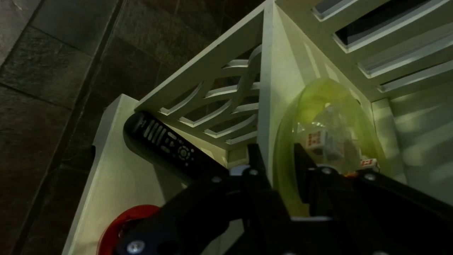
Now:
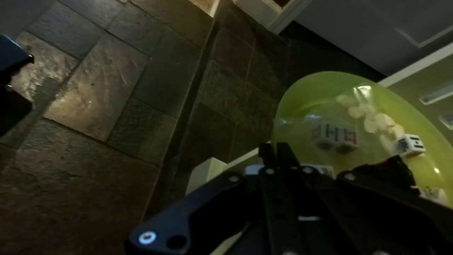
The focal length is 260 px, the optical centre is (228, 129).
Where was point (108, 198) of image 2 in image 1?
[1, 144]
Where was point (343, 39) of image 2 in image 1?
out of view
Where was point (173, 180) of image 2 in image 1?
[80, 120]
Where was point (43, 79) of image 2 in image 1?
out of view
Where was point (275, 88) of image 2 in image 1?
[208, 28]
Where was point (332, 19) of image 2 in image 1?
out of view
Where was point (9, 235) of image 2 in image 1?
out of view
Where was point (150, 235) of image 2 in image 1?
on the gripper
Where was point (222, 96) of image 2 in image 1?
[144, 31]
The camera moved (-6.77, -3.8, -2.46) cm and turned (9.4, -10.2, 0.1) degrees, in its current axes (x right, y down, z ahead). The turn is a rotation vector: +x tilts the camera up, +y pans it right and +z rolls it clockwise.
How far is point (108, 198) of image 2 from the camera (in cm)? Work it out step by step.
In image 1: (1, 144)
Lens distortion: small
Corrected for the turn = (1, 144) rotated by (-9.4, 10.2, -0.1) degrees = (69, 183)
Parallax in x = 69 - 108 = -39 px
Pixels from centre = 69 - 228 = -159 px
Depth = (focal length * move right - pixels from centre * move ahead) / parallax = (260 * (-6.77) - (-159) * (-2.46)) / (-39) = (-1760.2 - 391.14) / (-39) = -2151.34 / (-39) = 55.2 cm
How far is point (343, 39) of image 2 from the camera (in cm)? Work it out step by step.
In image 1: out of view, so can't triangulate
Depth ~ 117.0 cm
